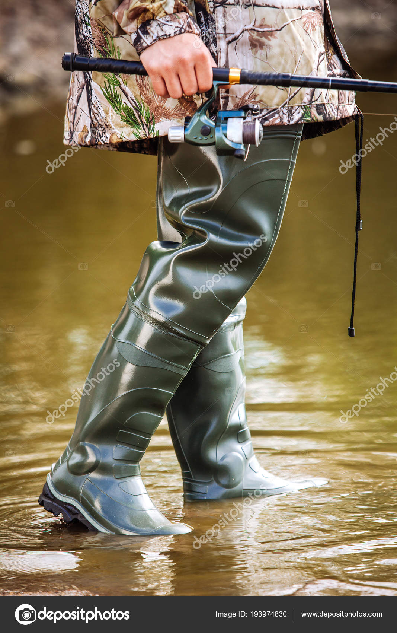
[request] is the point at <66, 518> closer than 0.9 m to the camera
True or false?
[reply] False.
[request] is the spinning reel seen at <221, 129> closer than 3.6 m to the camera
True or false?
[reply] True.
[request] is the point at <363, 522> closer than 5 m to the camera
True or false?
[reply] True.
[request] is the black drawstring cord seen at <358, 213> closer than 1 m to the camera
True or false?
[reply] False.
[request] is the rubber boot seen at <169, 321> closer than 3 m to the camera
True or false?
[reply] True.
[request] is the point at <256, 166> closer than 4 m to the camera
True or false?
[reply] True.
